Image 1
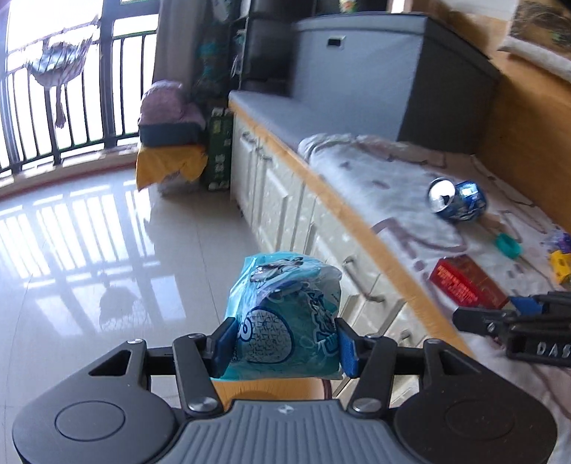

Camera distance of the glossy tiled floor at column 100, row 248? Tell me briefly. 38.5 inches from the camera.
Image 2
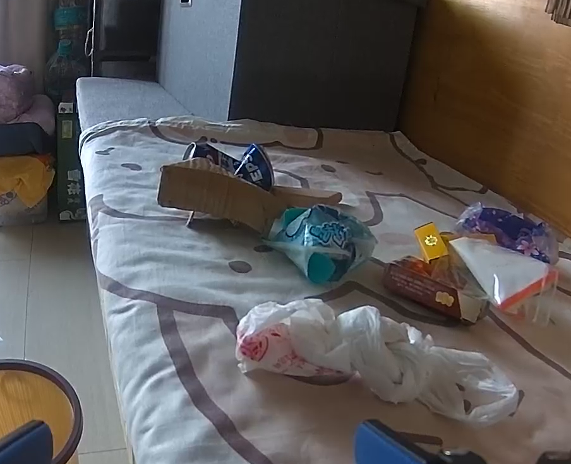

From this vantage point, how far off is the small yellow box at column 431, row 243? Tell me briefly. It's roughly 17.8 inches from the lens.
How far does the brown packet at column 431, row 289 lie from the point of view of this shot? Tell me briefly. Depth: 14.7 inches.
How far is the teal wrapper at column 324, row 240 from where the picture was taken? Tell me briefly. About 14.7 inches.
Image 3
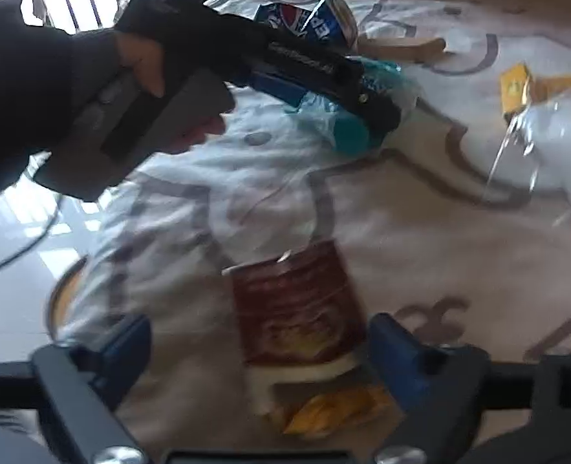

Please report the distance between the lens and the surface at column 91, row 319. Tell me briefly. The camera is 9.5 inches from the surface at column 91, row 319.
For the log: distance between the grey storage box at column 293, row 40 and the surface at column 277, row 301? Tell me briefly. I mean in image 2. I get 21.4 inches.
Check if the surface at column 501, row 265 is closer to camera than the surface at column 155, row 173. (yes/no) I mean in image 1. Yes
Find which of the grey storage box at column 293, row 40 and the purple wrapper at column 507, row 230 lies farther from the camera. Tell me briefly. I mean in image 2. I'd go with the grey storage box.
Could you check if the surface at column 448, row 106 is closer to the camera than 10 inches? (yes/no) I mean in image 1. No
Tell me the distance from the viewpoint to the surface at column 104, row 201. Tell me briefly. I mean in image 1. Roughly 49.8 inches from the viewpoint.
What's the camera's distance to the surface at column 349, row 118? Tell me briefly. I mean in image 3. It's about 11.6 inches away.
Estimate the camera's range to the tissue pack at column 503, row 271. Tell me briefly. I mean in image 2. Roughly 15.6 inches.
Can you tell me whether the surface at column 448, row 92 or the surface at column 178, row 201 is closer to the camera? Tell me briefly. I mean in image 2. The surface at column 178, row 201 is closer.
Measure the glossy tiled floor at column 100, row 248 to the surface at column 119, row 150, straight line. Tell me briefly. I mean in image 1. The distance is about 36.4 inches.
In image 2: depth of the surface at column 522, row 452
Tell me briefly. Close to 10.1 inches.
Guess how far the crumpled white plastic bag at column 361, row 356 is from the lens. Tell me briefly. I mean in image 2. It's about 10.4 inches away.
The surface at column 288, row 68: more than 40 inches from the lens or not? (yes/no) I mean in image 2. No
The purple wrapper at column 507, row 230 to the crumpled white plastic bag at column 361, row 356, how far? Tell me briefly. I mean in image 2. They're about 13.6 inches apart.
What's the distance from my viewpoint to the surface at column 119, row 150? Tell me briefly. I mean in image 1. Close to 61.8 inches.
